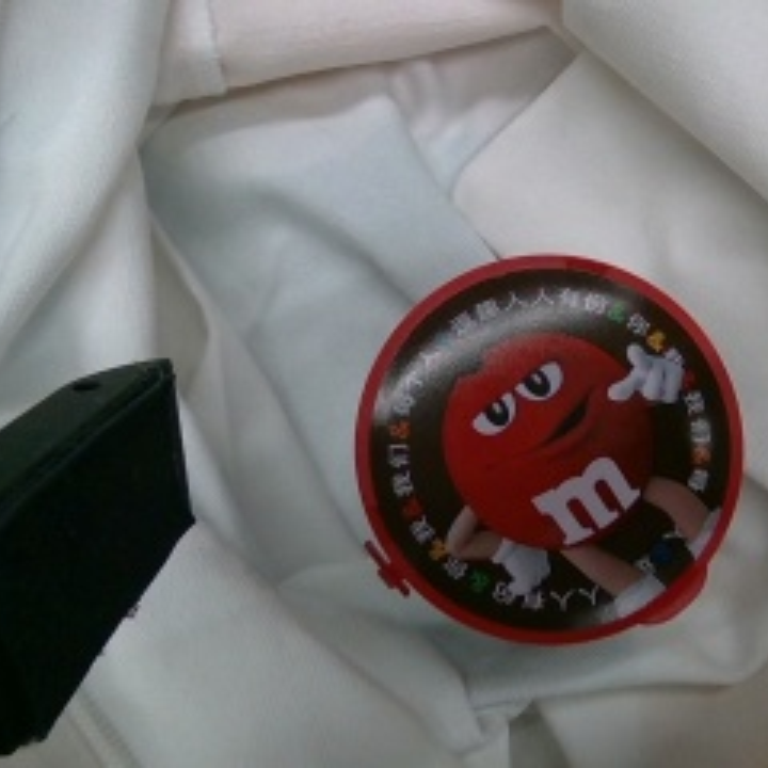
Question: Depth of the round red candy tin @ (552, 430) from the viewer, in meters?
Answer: 0.112 m.

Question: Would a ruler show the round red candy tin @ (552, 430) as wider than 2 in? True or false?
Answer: True.

